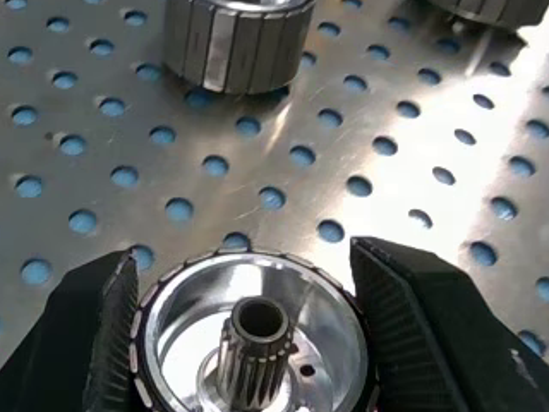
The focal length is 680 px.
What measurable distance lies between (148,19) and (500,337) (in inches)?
5.58

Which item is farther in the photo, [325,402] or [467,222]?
[467,222]

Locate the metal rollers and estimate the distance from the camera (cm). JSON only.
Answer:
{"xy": [256, 399], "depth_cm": 9.4}

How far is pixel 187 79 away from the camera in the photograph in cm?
17.9

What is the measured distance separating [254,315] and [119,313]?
0.021 meters

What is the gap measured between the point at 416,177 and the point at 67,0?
4.29 inches

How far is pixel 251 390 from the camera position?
0.094 metres

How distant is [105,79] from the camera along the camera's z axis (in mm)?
173

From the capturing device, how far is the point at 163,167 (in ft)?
0.522

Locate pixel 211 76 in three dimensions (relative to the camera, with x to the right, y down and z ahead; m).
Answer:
(-0.016, -0.032, 0.169)

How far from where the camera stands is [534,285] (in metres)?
0.158

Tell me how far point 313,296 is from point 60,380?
48 mm

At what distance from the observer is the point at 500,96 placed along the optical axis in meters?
0.196

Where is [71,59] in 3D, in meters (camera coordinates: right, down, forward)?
(-0.054, -0.039, 0.175)

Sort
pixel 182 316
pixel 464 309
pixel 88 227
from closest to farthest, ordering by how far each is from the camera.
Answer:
pixel 464 309
pixel 182 316
pixel 88 227

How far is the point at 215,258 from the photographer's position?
118 mm

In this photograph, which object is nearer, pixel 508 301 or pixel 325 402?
pixel 325 402

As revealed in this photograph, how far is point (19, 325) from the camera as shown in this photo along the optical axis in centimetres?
12.7
